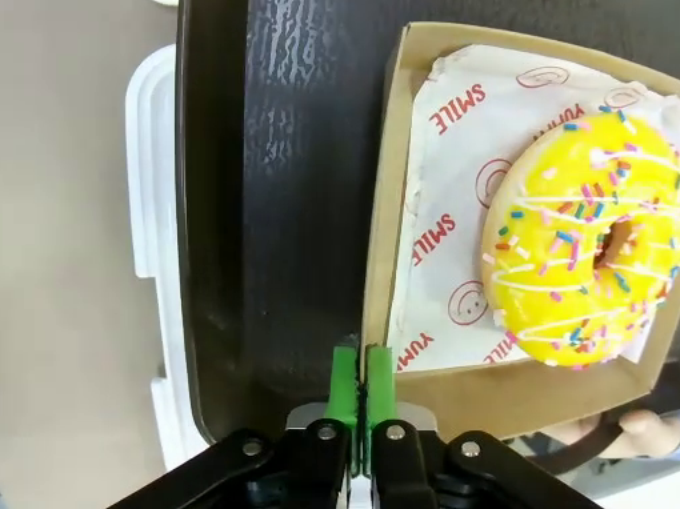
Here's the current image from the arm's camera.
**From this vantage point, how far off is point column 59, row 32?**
0.314m

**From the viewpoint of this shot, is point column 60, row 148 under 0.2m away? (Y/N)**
N

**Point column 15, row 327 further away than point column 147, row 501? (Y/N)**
Y

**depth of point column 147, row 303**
0.395m

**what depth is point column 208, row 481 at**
0.089m

